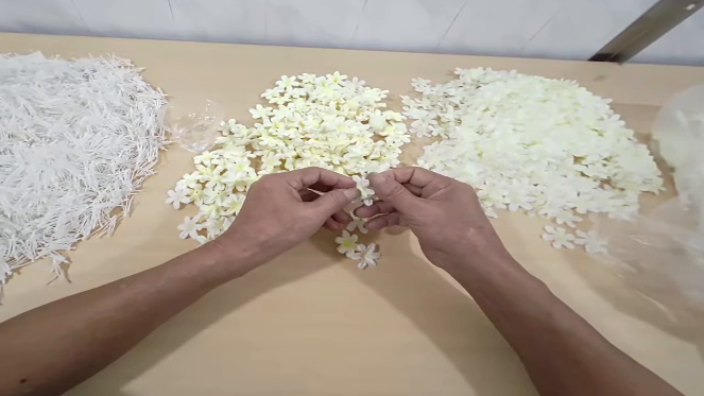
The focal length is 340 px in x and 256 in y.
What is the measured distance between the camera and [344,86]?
0.478 meters

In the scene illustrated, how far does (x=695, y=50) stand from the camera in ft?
2.359

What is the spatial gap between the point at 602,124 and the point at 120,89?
653 mm

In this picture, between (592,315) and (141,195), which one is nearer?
(141,195)

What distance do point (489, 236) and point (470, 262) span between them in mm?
32

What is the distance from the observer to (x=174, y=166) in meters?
0.369

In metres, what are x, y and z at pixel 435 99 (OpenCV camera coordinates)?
(0.120, -0.195, 0.513)

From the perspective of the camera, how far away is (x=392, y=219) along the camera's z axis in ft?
1.188

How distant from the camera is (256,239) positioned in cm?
25.8

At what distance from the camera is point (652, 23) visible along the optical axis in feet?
1.992

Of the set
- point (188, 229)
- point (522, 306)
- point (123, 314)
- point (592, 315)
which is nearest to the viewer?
point (123, 314)

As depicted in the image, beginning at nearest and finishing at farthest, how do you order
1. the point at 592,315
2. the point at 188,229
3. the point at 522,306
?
1. the point at 522,306
2. the point at 188,229
3. the point at 592,315

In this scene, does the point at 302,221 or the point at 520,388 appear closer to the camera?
the point at 302,221

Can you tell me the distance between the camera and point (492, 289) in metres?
0.310

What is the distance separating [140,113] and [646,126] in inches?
29.33

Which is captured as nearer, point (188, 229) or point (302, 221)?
point (302, 221)

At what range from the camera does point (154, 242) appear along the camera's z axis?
0.326 metres

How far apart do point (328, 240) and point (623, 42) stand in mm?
698

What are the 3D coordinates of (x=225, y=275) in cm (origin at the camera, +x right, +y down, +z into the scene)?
(-10.0, 8.1, 26.0)

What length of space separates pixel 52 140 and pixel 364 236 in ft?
1.210

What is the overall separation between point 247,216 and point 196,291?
84mm

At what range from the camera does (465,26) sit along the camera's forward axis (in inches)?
21.84

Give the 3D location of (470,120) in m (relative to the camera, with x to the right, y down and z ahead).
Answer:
(0.157, -0.143, 0.487)
